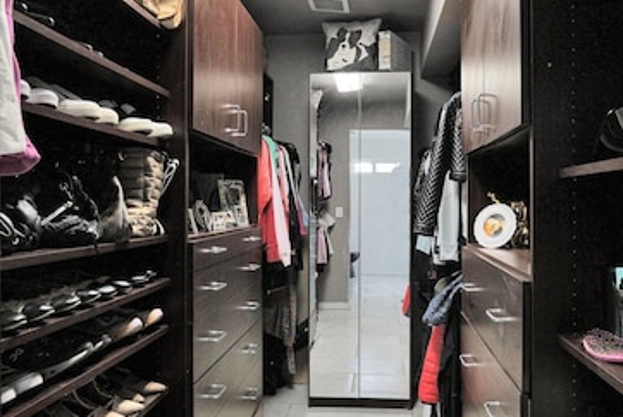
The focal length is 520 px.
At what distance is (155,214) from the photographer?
64.5 inches

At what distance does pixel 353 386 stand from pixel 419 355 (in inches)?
18.8

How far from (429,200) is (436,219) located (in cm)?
10

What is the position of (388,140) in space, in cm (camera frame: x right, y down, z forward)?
(50, -44, 330)

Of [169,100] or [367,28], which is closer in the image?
[169,100]

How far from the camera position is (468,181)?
6.80 ft

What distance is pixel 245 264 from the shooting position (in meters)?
2.33

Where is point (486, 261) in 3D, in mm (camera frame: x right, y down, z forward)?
(552, 164, 1592)

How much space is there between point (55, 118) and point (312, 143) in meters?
2.35

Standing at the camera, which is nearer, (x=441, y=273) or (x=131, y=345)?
(x=131, y=345)

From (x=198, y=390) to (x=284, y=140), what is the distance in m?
2.28

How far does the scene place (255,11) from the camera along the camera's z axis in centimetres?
332

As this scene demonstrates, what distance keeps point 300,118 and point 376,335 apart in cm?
160

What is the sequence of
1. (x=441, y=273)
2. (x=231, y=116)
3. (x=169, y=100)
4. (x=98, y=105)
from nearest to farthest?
(x=98, y=105) → (x=169, y=100) → (x=231, y=116) → (x=441, y=273)

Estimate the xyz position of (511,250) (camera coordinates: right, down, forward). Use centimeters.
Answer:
(71, 15, 178)

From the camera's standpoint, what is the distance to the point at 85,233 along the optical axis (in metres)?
1.21

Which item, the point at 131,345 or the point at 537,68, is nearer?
the point at 537,68

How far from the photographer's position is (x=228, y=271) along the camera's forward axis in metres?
2.06

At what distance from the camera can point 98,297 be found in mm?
1327

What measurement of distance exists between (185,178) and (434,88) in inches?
96.2

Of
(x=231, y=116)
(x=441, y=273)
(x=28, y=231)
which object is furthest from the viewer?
(x=441, y=273)

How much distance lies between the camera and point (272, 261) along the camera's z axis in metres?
2.87

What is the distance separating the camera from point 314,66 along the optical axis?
3716 millimetres
